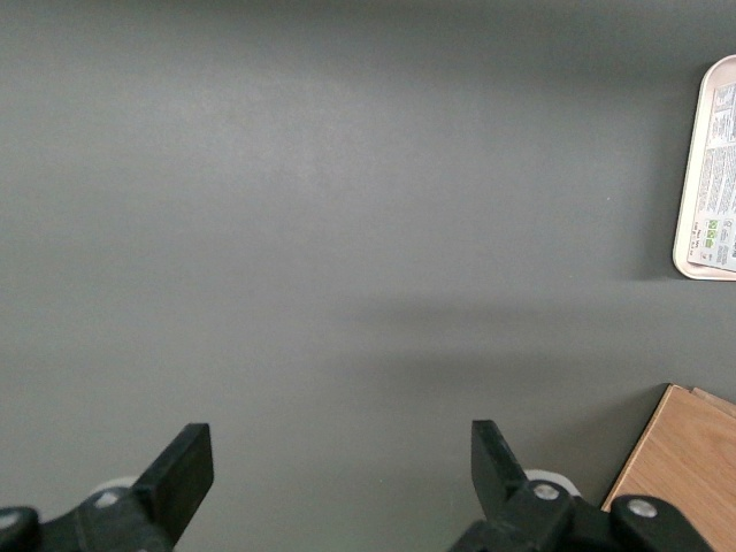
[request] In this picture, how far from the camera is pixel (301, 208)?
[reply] Pixel (301, 208) sits about 55.4 cm away.
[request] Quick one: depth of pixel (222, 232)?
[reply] Depth: 55.9 cm.
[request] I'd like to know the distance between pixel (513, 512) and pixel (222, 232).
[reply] That's roughly 52.7 cm.
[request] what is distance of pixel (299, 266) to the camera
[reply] Roughly 56.9 cm.
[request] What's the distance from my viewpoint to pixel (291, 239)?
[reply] The camera is 56.2 cm from pixel (291, 239).
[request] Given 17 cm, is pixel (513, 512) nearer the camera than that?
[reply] yes
